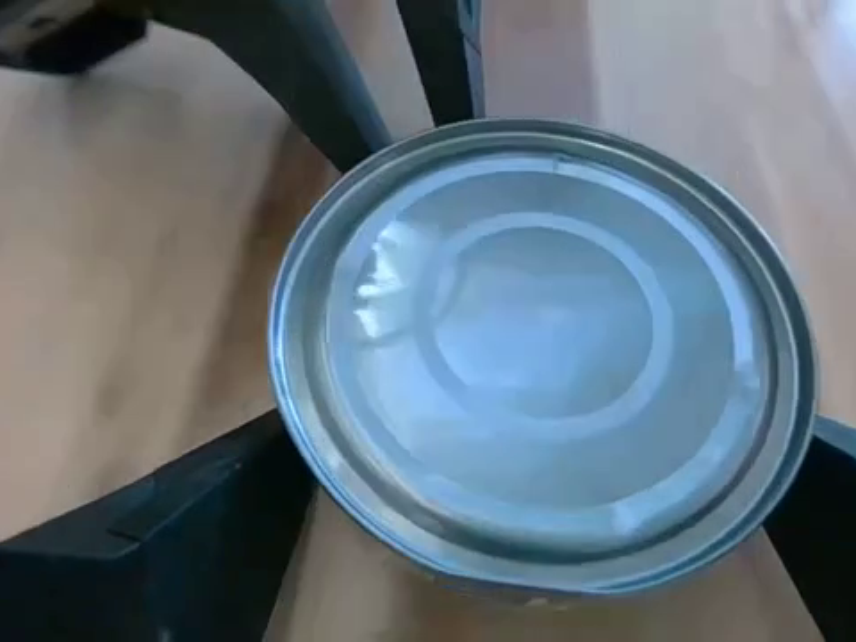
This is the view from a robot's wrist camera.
1. Distance of the metal can from the lens? In millimeters, please.
84
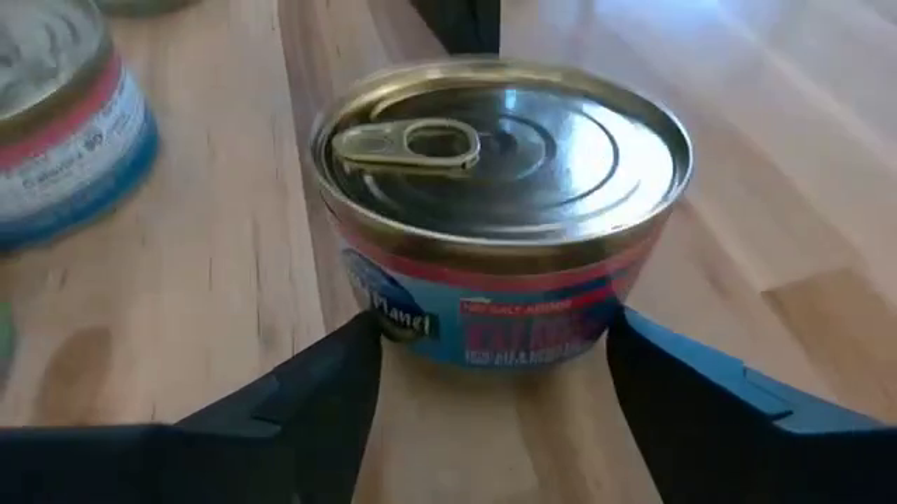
2. Distance of the flat round red-and-blue-labelled tin from the lens? In millimeters, please.
91
